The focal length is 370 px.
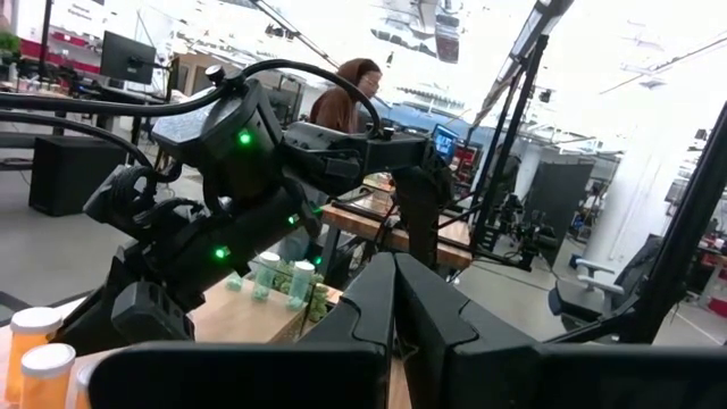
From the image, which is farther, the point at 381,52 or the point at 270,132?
the point at 381,52

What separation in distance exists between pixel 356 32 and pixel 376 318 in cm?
525.7

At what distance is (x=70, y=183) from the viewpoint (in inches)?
105.42

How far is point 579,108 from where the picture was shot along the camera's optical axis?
438.9 centimetres

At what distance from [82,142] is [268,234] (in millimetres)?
3238

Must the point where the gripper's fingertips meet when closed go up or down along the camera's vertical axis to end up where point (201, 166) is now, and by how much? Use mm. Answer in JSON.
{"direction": "up", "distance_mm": 47}

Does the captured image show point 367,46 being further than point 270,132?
Yes

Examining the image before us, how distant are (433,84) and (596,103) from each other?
1938 mm

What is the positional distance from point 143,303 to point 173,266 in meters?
0.04

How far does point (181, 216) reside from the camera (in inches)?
11.19

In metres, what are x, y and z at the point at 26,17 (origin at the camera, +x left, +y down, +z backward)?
(3.171, -1.775, -3.417)

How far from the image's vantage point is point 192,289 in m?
0.28

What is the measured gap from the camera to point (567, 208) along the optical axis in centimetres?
280.0

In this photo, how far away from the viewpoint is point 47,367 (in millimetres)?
217

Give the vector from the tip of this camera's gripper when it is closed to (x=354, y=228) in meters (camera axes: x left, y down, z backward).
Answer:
(0.062, 0.085, -1.669)

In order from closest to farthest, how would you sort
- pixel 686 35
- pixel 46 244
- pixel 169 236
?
pixel 169 236
pixel 46 244
pixel 686 35

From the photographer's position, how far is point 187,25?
16.057 feet

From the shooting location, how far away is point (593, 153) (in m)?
4.49

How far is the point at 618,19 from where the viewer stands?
3.37 m

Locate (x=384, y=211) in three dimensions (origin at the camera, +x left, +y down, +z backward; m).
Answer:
(-0.100, 0.024, -1.969)

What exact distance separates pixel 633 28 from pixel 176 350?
4572 mm

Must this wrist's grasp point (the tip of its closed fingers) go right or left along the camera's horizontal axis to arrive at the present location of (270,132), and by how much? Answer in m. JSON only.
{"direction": "left", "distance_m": 0.081}

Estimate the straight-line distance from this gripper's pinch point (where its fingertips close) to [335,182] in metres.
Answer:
0.19

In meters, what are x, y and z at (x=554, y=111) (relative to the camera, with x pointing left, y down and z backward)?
(-2.319, -1.170, -4.479)

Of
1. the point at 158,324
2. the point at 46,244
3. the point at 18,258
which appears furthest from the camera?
the point at 46,244

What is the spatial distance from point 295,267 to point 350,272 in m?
2.12

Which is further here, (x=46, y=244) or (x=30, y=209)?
(x=30, y=209)
